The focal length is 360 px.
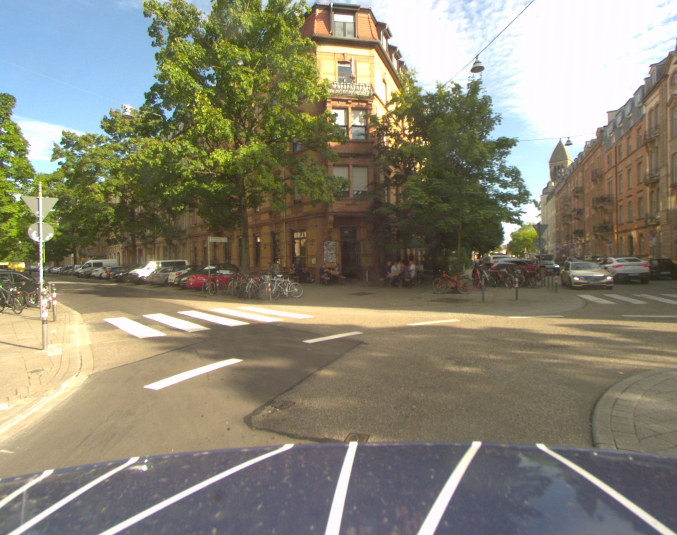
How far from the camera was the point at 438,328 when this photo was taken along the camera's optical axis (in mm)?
8743

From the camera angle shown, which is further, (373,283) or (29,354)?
(373,283)

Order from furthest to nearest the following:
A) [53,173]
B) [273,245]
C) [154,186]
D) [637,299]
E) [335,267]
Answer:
[53,173]
[273,245]
[335,267]
[154,186]
[637,299]

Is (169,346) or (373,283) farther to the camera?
(373,283)

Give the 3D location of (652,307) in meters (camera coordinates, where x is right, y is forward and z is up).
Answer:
(9.98, 11.16, -1.27)

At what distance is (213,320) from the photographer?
430 inches

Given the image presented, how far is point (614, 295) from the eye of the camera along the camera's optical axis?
48.5 feet

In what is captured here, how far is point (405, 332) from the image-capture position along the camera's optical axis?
8.30 metres

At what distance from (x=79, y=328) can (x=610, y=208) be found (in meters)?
49.3

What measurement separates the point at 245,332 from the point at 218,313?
160 inches

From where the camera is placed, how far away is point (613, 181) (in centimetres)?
4091

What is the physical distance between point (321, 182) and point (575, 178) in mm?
61876

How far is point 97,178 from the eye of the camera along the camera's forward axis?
37179 mm

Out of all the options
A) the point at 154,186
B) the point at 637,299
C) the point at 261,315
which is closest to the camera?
the point at 261,315

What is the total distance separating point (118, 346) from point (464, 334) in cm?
731

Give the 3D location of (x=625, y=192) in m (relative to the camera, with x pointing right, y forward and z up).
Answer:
(30.66, 37.42, 7.98)

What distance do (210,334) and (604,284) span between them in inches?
733

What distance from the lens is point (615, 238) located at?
1584 inches

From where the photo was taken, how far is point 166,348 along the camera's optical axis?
7514 millimetres

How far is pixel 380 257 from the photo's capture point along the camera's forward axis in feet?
79.6

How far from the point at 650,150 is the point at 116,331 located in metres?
40.9

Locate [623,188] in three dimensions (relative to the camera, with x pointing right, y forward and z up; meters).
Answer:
(31.25, 38.27, 8.61)

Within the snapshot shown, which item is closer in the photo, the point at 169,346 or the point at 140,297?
the point at 169,346
